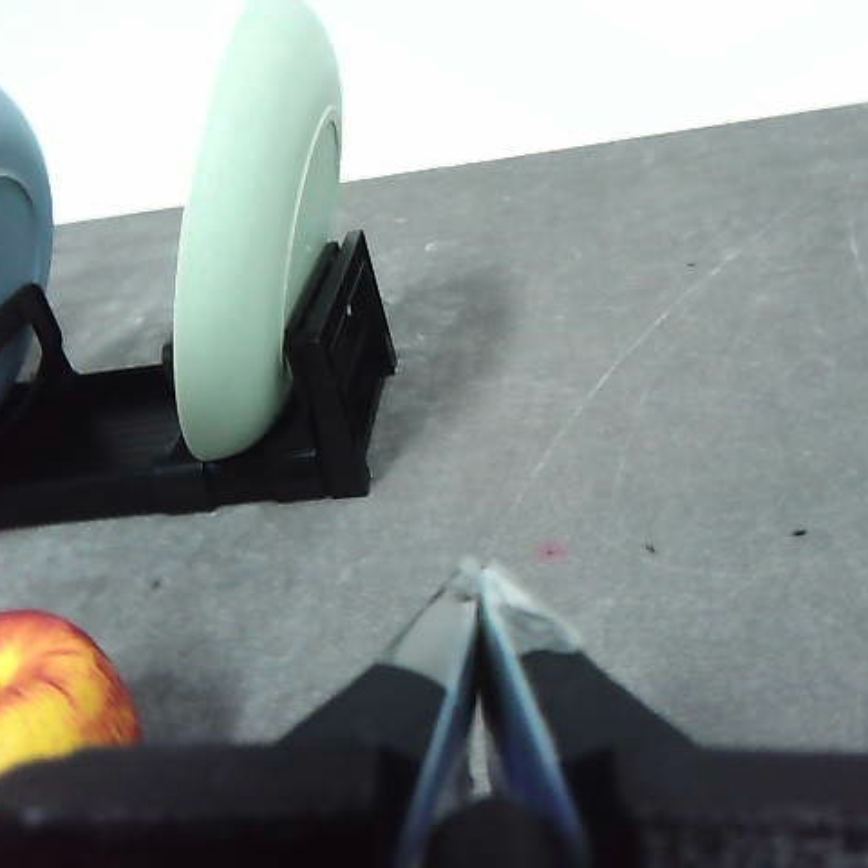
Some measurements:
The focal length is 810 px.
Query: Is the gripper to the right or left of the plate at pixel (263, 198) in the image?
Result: right
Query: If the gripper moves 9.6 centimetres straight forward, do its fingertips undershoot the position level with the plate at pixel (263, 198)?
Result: Yes
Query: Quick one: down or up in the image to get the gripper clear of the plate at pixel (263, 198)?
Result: down
